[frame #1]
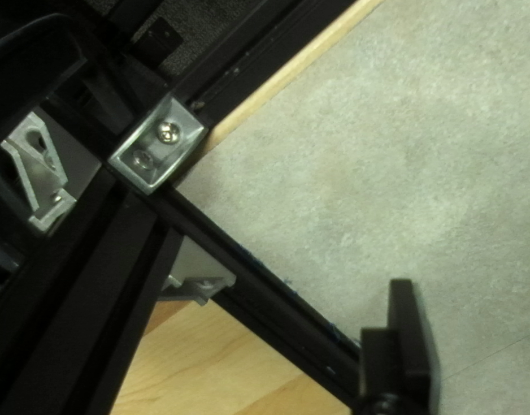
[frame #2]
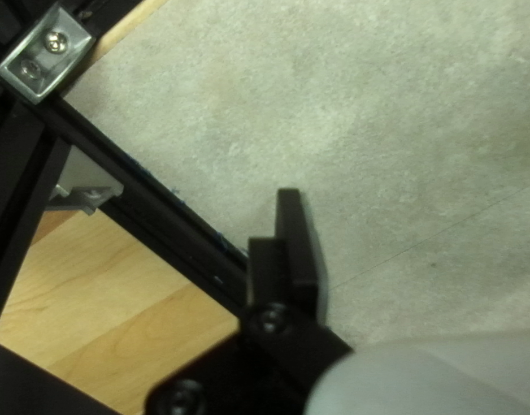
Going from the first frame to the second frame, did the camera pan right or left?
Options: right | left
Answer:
right
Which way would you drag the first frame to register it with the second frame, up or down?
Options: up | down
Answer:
up
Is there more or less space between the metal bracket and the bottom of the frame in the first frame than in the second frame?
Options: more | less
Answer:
less
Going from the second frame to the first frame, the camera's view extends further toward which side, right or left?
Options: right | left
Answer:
left
